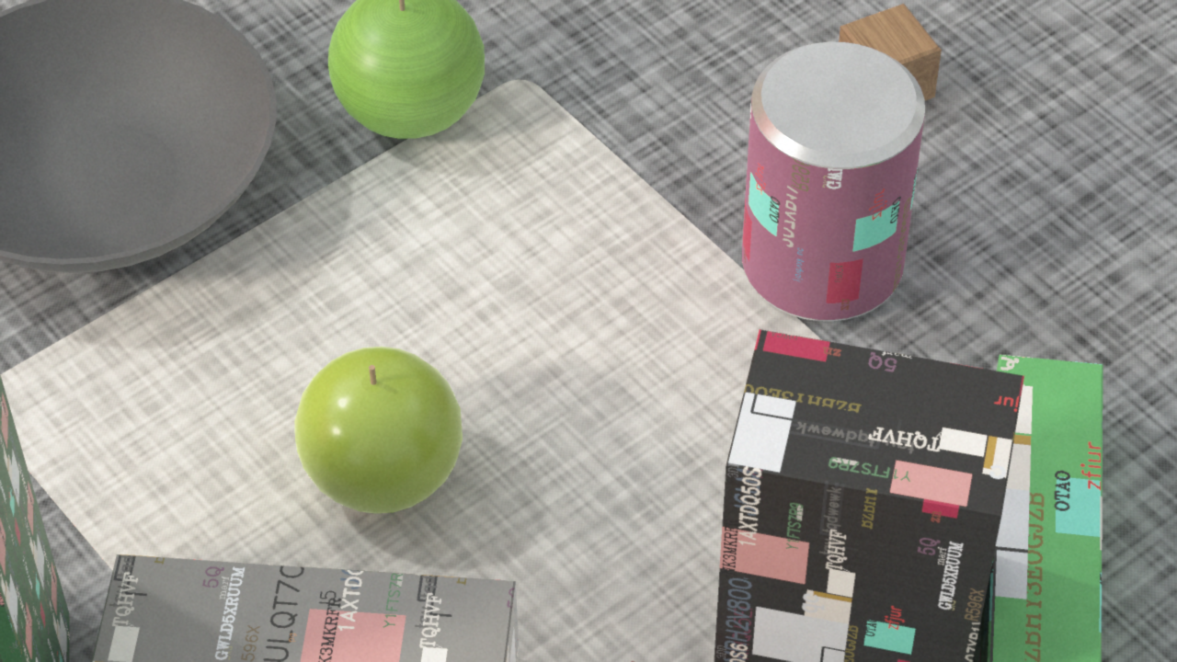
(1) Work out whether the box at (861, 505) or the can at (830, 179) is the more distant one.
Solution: can
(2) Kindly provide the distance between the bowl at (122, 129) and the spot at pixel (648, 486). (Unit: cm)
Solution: 32.3
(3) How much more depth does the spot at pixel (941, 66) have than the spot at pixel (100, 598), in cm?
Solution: 19.1
